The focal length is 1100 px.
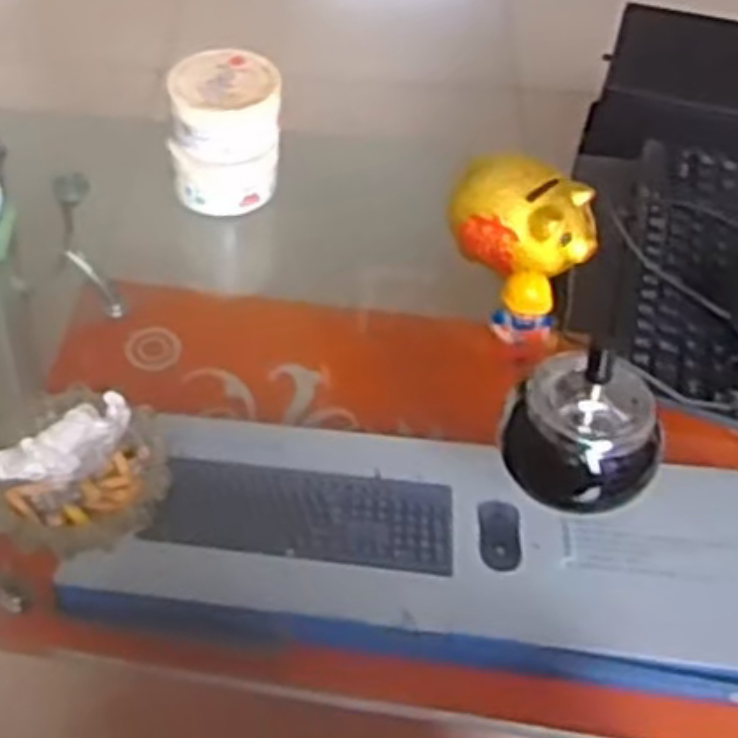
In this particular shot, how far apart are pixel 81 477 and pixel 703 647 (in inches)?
19.28

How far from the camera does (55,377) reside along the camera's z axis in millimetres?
1202

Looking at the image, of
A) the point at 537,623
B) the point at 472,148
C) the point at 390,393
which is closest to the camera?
the point at 537,623

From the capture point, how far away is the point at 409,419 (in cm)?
108.5

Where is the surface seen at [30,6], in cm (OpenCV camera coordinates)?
(-65.6, -70.8, 202.1)

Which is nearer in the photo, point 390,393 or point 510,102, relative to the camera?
point 390,393

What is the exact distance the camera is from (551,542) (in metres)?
0.932

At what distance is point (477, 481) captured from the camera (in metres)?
0.969

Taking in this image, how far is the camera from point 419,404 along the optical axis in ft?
3.547

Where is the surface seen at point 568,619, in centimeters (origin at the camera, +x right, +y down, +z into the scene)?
(14.8, 18.9, 90.9)

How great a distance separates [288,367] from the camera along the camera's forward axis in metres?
1.101

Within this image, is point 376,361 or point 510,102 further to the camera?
point 510,102

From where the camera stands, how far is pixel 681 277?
0.907m

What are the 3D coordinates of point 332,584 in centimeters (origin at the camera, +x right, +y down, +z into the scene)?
(-3.2, 16.8, 89.7)

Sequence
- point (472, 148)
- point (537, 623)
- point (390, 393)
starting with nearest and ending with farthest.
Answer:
point (537, 623) → point (390, 393) → point (472, 148)

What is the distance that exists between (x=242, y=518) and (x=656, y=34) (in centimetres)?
74.4

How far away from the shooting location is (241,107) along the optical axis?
3.022ft

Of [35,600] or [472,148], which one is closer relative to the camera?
[35,600]

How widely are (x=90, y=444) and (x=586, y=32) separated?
1.593 metres

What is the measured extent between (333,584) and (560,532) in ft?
0.615

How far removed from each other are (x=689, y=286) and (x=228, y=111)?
15.46 inches

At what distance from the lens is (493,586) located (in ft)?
2.974

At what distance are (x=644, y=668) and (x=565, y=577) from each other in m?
0.085
